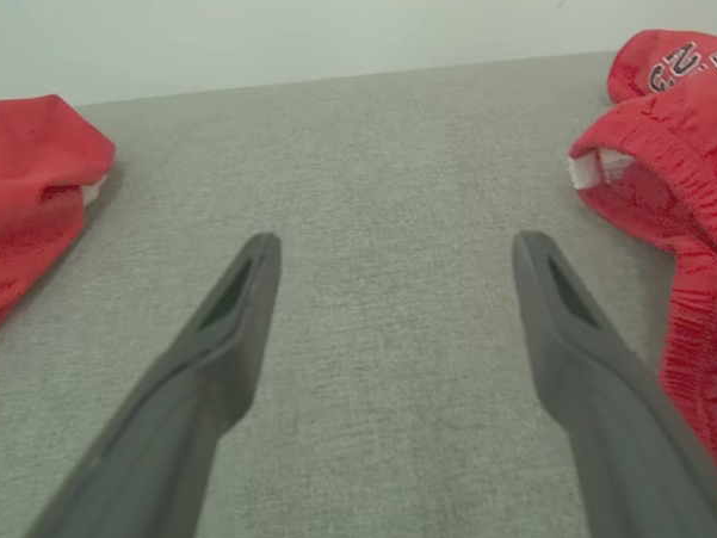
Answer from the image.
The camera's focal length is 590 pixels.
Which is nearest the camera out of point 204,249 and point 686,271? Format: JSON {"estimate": "point 686,271"}
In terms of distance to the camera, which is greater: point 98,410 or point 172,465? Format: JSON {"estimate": "point 98,410"}
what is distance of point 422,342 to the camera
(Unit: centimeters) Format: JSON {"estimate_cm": 22.5}
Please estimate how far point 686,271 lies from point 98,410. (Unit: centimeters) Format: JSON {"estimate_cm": 22.1}
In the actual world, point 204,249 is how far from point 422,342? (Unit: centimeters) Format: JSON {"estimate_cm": 12.1}
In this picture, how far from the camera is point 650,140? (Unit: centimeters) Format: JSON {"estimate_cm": 22.5}
